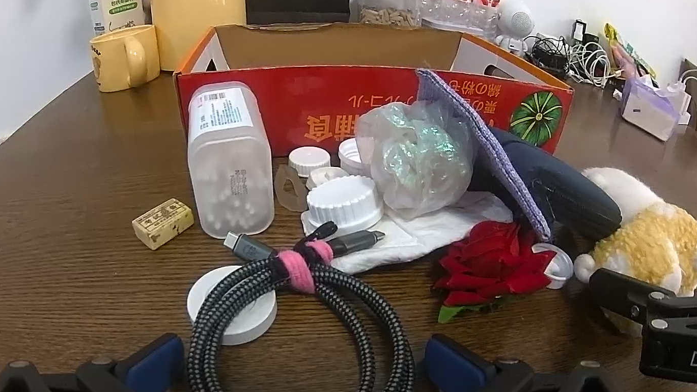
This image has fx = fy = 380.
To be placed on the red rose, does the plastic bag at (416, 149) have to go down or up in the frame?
Down.
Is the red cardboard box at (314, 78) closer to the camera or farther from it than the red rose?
Farther.
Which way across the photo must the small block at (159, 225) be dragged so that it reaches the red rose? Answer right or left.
Right.
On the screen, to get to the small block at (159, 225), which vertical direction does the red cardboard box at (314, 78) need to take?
Down.
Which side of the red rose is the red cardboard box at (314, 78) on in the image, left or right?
Left.
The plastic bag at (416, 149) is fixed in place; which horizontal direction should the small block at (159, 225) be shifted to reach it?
Right.
